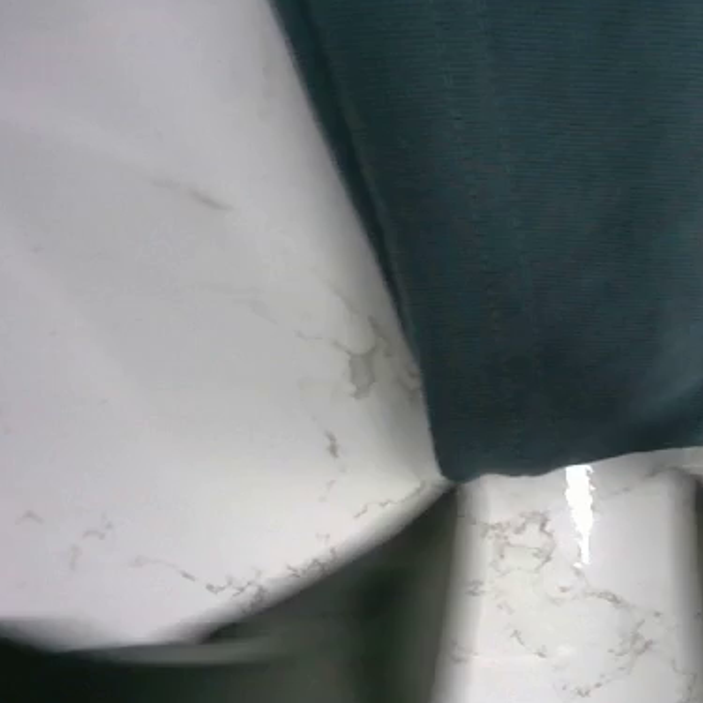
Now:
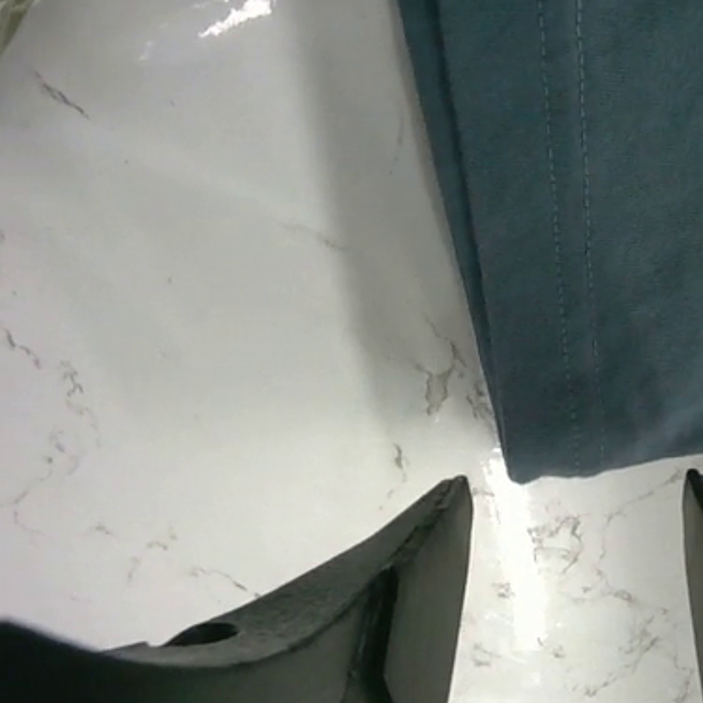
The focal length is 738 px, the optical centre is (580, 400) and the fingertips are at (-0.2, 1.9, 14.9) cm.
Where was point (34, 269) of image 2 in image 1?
out of view
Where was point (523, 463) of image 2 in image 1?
[459, 459]
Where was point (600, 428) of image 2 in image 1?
[546, 419]
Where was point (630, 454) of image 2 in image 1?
[589, 449]
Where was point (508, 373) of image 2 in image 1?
[431, 356]
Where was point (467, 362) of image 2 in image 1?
[392, 341]
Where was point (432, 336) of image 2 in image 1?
[346, 311]
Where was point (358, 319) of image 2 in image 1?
[258, 291]
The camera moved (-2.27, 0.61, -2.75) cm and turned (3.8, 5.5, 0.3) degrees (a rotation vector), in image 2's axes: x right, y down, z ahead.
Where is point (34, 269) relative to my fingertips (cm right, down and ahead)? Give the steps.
Match in image 1: out of view, so can't triangulate
Depth by eye ≈ 13.7 cm
Right of the camera ≈ -10.3 cm
Down from the camera ≈ -2.5 cm
Offset = (right, down, depth) - fingertips = (-10.3, -2.5, 13.7) - (-0.2, 1.9, 14.9) = (-10.1, -4.4, -1.2) cm
Would the fingertips close on that exact spot? no
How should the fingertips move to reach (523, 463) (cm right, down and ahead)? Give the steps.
Match in image 1: (459, 459)
Lens distortion: small
With the camera's turn undone = (459, 459) rotated by (-3.8, -5.5, -0.3) degrees = (384, 511)
Parallax in x = 384 - 523 = -139 px
Pixels from centre = 384 - 580 = -196 px
Depth = (focal length · move right - pixels from centre · move ahead) / parallax = (738 · (-2.27) - (-196) · (-2.75)) / (-139) = (-1675.26 - 539) / (-139) = -2214.26 / (-139) = 15.9 cm
Right of the camera = (x - centre x) · depth / focal length = (523 - 580) · 15.9 / 738 = -1.2 cm
Down from the camera = (y - centre y) · depth / focal length = (463 - 400) · 15.9 / 738 = 1.4 cm
Offset = (right, down, depth) - fingertips = (-1.2, 1.4, 15.9) - (-0.2, 1.9, 14.9) = (-1.0, -0.5, 1.0) cm
Would the fingertips close on that exact spot? maybe
